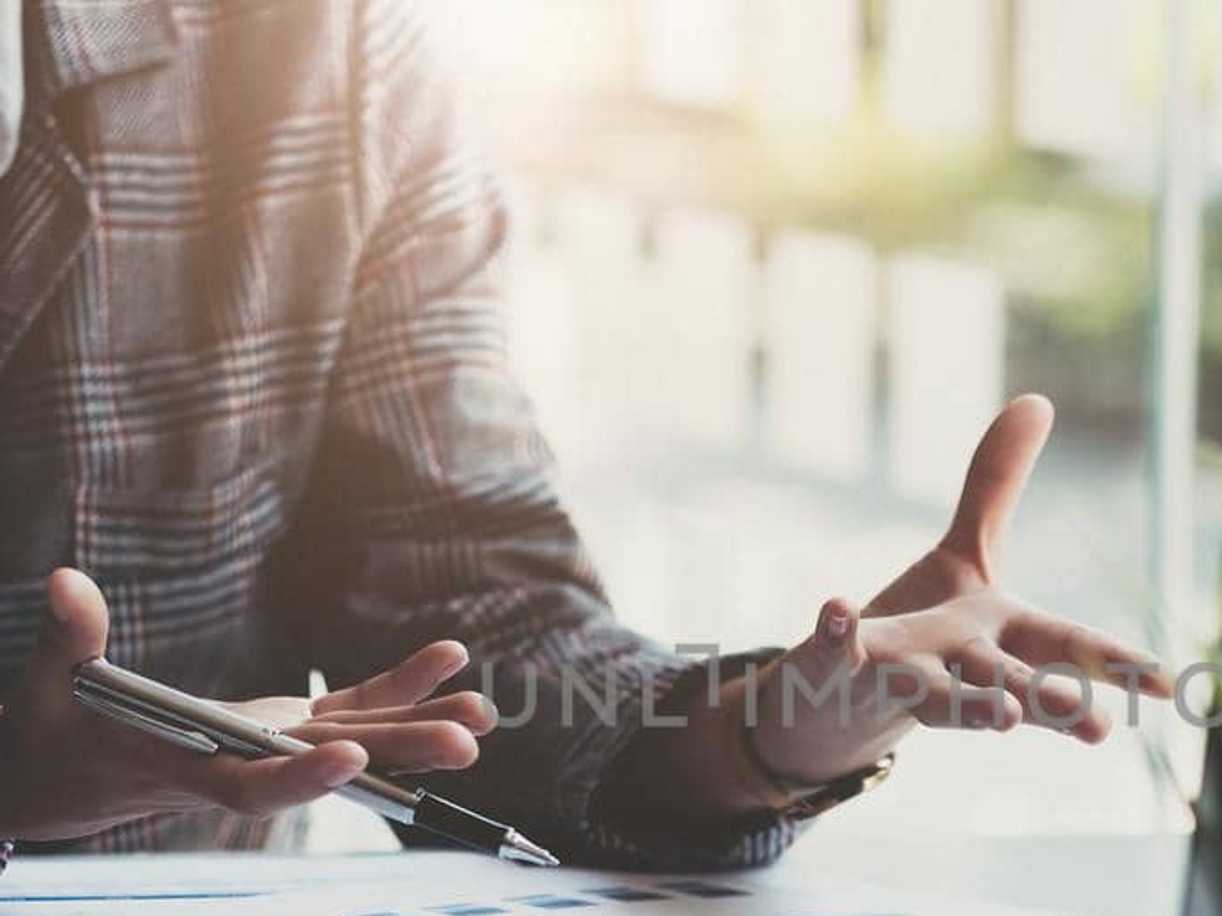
<question>delta depth the spot at (x=53, y=447) vs the silver pen at (x=265, y=740), in feet? Just the number.</question>
<answer>1.2</answer>
<question>Is the spot at (x=497, y=484) less than 8 feet out from the lens? (yes/no)</question>
<answer>Yes.</answer>
<question>How far are the spot at (x=6, y=152) and the silver pen at (x=265, y=740) from each other, in feet? Just the number.</question>
<answer>1.4</answer>
<question>Depth reading at the spot at (x=6, y=152), in feet? Just the number.</question>
<answer>4.9</answer>
